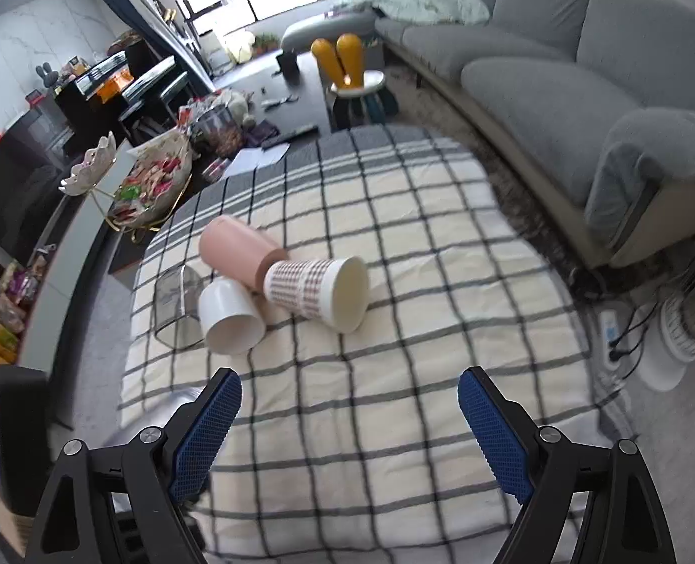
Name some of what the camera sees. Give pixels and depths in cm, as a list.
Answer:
- tablecloth (395, 370): 27.8 cm
- grey sofa (571, 84): 61.2 cm
- snack bowl (150, 184): 65.0 cm

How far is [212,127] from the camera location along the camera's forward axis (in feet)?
2.38

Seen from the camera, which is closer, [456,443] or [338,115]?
[456,443]

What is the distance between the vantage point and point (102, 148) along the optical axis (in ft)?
1.60

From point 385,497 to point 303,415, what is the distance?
0.11 meters

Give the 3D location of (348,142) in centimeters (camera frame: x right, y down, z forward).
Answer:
(0.1, -23.9, 49.2)

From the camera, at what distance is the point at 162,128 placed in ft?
6.53

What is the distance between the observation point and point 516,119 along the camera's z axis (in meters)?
0.66

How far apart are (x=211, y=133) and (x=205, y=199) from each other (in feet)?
1.18

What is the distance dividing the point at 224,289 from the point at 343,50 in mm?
1168

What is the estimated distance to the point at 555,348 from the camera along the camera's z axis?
243 millimetres

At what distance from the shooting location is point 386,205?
39.1cm

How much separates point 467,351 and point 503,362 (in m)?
0.04

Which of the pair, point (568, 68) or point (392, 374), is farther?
point (568, 68)

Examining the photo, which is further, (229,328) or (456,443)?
(229,328)

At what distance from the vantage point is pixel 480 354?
26.3 cm

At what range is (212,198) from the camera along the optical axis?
516mm

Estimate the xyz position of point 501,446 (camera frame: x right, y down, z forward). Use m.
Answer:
(0.045, 0.048, 0.073)
